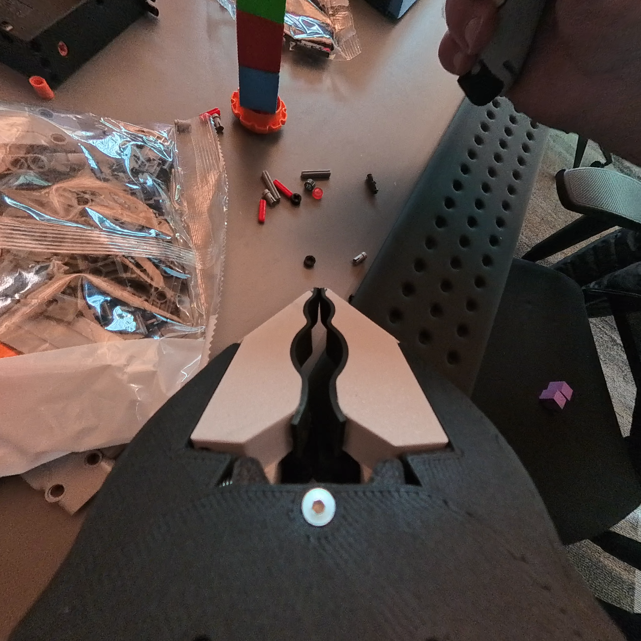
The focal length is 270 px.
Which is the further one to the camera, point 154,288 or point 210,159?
point 210,159

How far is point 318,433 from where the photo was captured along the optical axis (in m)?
0.140

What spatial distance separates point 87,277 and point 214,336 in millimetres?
63

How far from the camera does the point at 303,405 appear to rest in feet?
0.240

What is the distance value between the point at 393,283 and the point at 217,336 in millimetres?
114

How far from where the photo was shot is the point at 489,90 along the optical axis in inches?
7.00

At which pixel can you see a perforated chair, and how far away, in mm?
(468, 225), 213 mm

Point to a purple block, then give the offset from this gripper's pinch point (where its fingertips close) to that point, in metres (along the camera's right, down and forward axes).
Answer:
(557, 397), offset (0.427, 0.155, 0.334)

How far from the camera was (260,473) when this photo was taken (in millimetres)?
57

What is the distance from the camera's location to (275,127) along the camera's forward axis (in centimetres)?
19.7

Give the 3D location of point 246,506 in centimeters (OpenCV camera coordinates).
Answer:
(-1.4, 3.4, 4.9)

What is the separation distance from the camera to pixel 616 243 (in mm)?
708

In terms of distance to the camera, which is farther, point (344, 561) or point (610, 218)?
point (610, 218)

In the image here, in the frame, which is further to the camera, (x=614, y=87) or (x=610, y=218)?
(x=610, y=218)

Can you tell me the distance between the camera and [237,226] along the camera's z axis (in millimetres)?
178

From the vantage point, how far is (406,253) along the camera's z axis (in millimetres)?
182

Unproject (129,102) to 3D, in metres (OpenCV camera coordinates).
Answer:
(-0.127, -0.145, 0.179)

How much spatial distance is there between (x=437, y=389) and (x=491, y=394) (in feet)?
1.608

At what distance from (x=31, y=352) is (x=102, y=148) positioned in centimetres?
11.3
